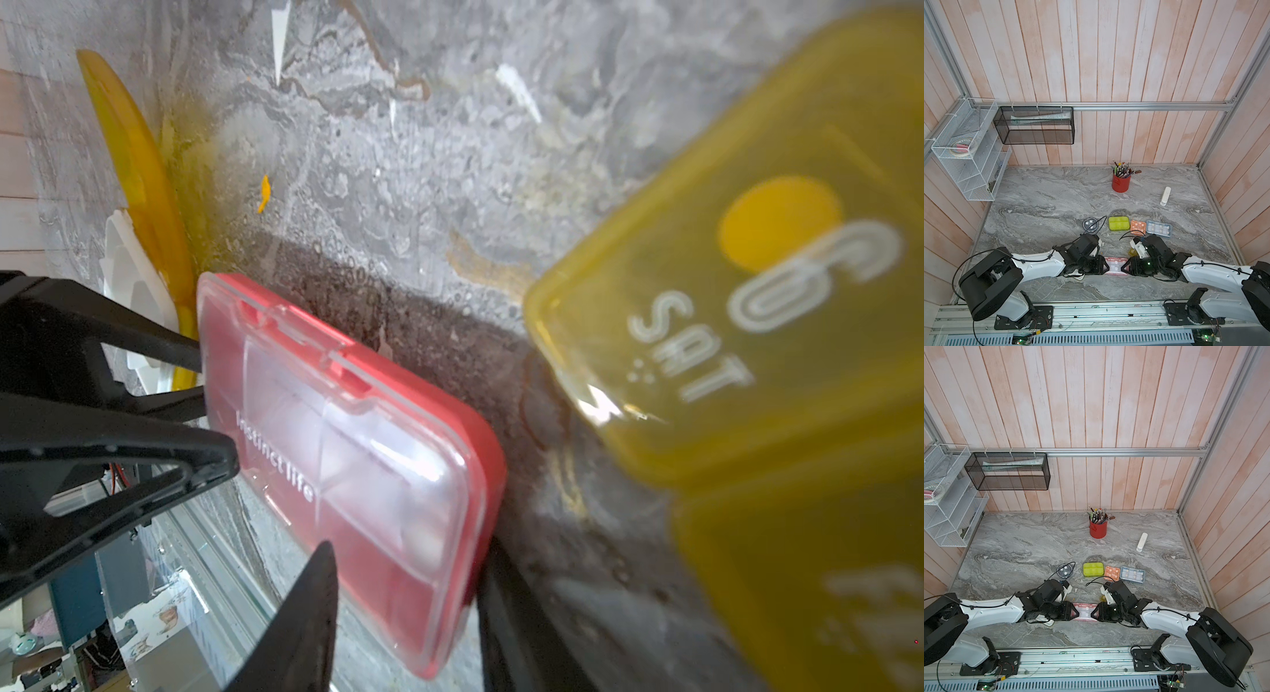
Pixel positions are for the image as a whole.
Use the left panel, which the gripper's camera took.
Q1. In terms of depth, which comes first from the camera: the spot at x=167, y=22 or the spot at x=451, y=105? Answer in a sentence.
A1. The nearer one is the spot at x=451, y=105.

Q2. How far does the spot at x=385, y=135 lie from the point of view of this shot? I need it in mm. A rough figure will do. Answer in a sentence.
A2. It's about 93 millimetres away.

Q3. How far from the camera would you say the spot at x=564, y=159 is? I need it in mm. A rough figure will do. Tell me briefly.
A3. 72 millimetres.

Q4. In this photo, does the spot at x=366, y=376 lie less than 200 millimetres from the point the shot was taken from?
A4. Yep

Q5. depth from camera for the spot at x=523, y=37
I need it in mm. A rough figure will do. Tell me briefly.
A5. Depth: 72 millimetres.

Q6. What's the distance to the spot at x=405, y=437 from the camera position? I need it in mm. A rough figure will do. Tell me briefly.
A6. About 79 millimetres from the camera.

